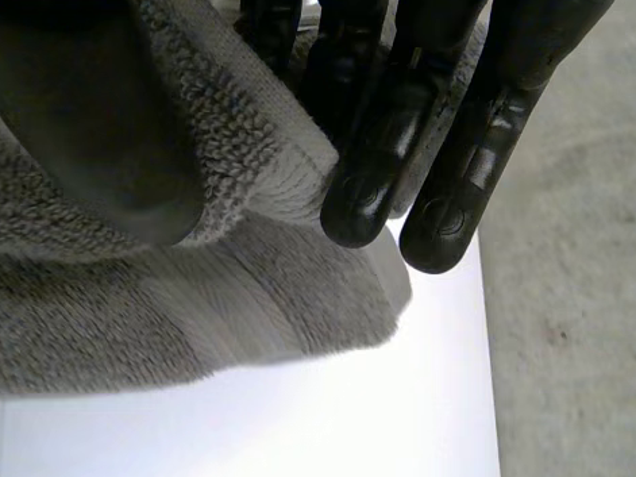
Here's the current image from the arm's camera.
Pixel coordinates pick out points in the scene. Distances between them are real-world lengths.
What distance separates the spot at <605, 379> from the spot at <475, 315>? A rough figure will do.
About 14 centimetres, straight-line.
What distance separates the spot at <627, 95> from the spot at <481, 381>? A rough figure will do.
About 34 centimetres, straight-line.
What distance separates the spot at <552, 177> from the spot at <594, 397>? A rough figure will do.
About 24 centimetres, straight-line.
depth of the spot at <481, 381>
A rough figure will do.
It's about 58 centimetres away.
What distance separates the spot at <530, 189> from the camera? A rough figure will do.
I'd estimate 63 centimetres.
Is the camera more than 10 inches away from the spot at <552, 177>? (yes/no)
yes
